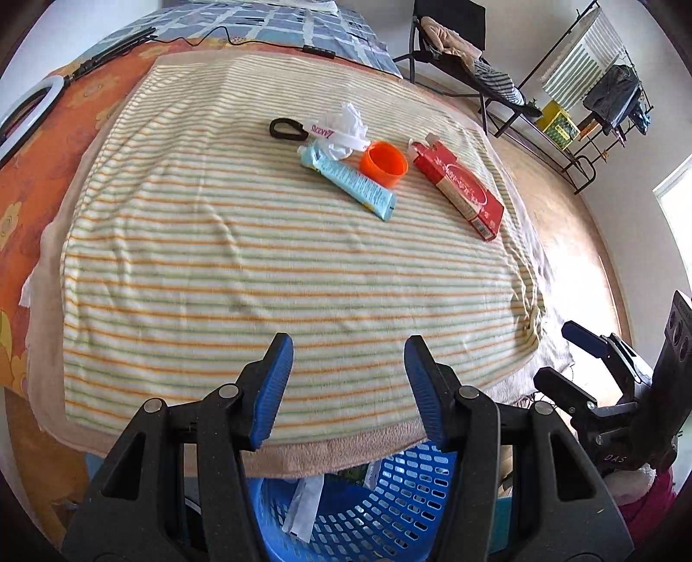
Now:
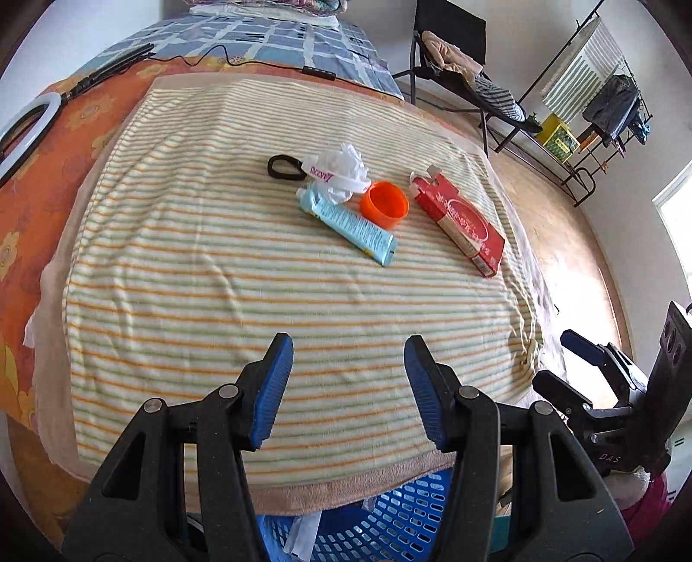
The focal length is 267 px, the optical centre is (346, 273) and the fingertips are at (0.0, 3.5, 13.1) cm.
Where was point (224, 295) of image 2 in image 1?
[224, 241]
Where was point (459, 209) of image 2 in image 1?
[457, 174]
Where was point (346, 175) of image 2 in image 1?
[345, 132]
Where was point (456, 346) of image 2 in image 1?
[457, 303]
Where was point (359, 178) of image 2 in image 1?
[359, 135]
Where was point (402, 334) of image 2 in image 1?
[403, 286]
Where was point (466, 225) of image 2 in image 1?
[464, 188]
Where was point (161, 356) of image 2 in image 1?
[158, 303]
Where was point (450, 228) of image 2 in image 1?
[448, 190]
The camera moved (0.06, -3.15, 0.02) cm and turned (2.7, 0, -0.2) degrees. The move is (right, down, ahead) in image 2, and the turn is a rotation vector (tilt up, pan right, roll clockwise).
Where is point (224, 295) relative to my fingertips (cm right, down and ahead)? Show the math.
In image 1: (224, 241)
Lens distortion: too large to triangulate
Estimated depth ≈ 18.3 cm
Right of the camera ≈ -9.1 cm
Down from the camera ≈ 1.7 cm
From the fingertips = (right, down, depth) - fingertips = (-9.1, 1.7, 18.3) - (0.0, 3.5, 13.1) = (-9.1, -1.8, 5.2) cm
Would the fingertips close on that exact spot? no
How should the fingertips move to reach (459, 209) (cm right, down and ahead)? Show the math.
In image 1: (457, 174)
Lens distortion: too large to triangulate
Estimated depth ≈ 30.3 cm
Right of the camera ≈ 13.9 cm
Down from the camera ≈ -7.8 cm
From the fingertips = (right, down, depth) - fingertips = (13.9, -7.8, 30.3) - (0.0, 3.5, 13.1) = (13.9, -11.3, 17.2) cm
Would the fingertips close on that exact spot? no
